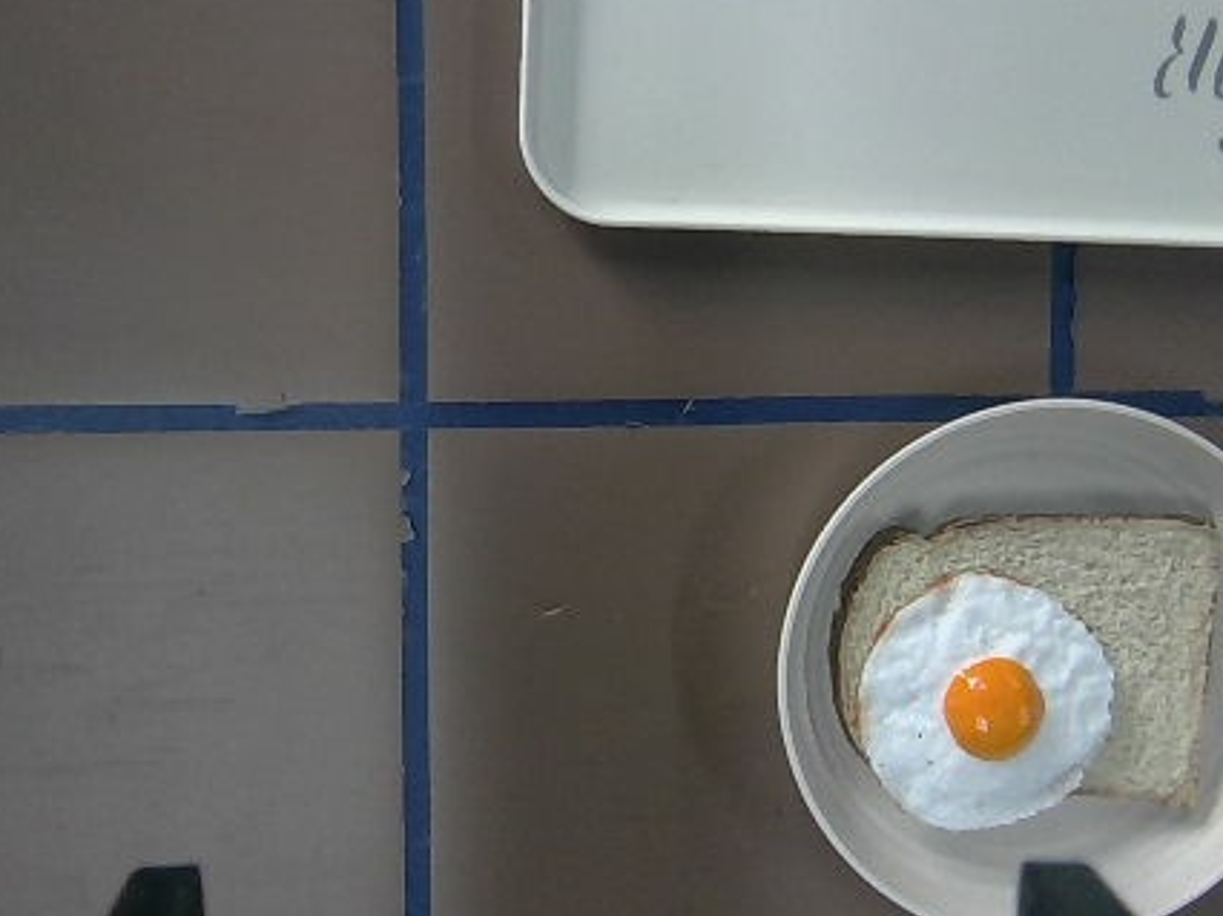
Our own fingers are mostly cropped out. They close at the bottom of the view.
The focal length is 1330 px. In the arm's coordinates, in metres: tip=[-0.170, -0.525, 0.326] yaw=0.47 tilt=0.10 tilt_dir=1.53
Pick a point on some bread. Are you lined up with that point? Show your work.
Bread: pixel (1135, 575)
Going straight down, the gripper lands at: (495, 550)
Offset right in the picture ≈ 0.232 m
Offset up in the picture ≈ -0.014 m
Picture right, in the arm's axes = (cos(yaw), sin(yaw)) = (cos(0.47), sin(0.47)) = (0.892, 0.453)
Picture up, in the arm's axes = (-sin(yaw), cos(yaw)) = (-0.453, 0.892)
Move = offset right * picture right + offset up * picture up = 0.232 * (0.892, 0.453) + (-0.014) * (-0.453, 0.892) = (0.213, 0.093) m
Goal = tip + move = (-0.170, -0.525) + (0.213, 0.093) = (0.043, -0.432) m
Distance to move = sqrt(0.213^2 + 0.093^2) = 0.232 m
Lined up (within 0.02 m)? 0.232 >= 0.02, so no
